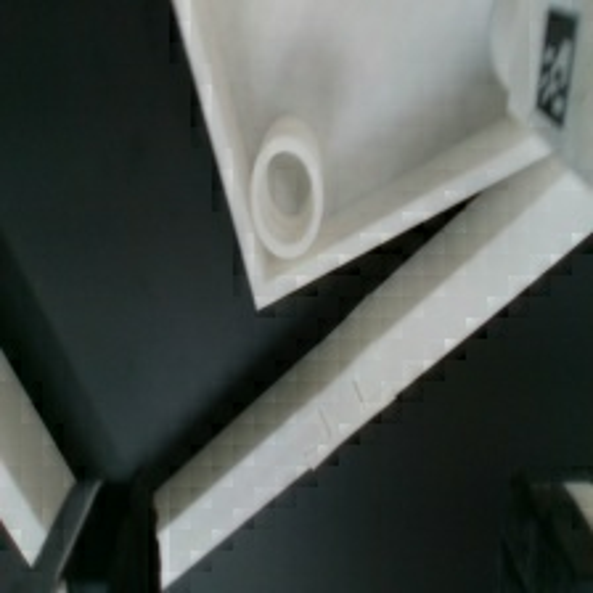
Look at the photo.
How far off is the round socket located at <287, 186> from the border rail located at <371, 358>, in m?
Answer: 0.064
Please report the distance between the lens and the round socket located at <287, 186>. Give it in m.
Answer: 0.208
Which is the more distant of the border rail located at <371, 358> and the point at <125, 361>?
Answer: point at <125, 361>
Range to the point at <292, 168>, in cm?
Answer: 20.6
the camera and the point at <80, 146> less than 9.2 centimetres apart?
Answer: no
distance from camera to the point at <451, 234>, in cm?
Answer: 20.4
